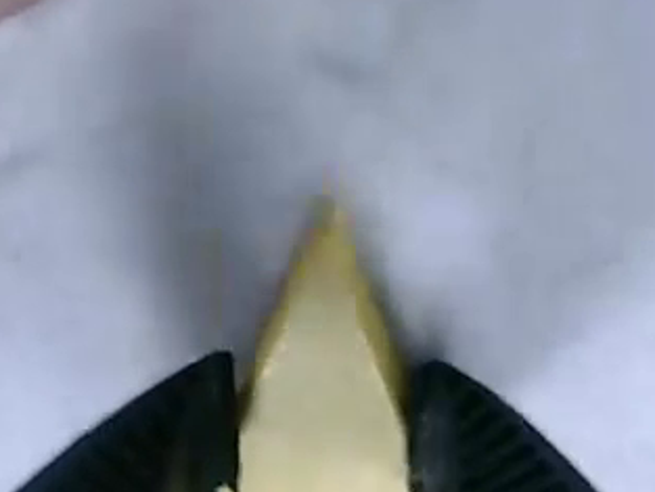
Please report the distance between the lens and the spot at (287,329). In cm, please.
12.9
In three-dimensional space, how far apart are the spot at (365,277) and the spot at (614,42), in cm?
4.4
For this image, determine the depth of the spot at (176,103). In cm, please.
12.4
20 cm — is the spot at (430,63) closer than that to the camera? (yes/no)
yes
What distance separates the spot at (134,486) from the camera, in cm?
10.3
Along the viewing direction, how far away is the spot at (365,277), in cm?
13.0
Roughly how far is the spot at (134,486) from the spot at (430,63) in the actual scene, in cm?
6.1
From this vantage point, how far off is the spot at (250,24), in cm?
11.9
